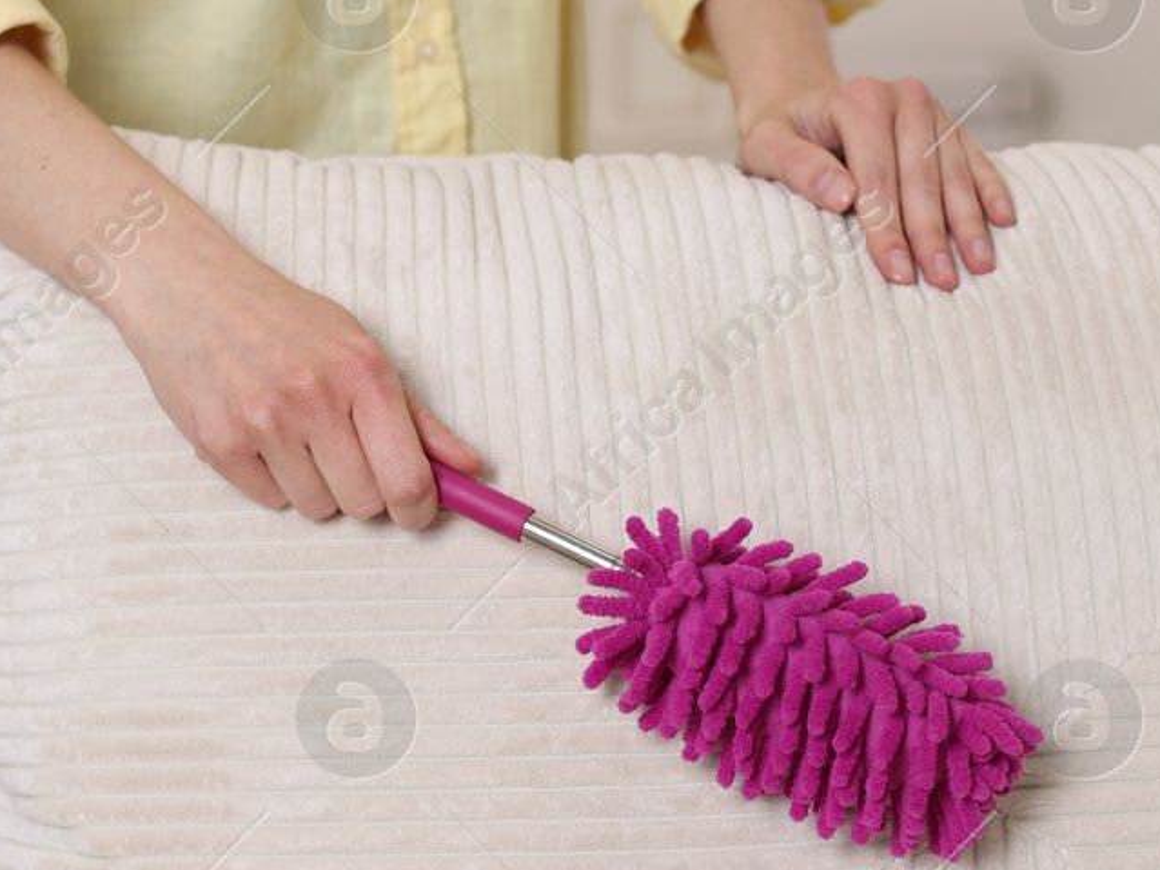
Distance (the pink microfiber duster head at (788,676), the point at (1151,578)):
0.19 m.
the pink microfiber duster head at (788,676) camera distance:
1.36 m.
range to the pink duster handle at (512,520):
1.39 m.
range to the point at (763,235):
1.49 m.
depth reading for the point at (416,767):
1.39 m.
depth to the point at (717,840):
1.40 m.
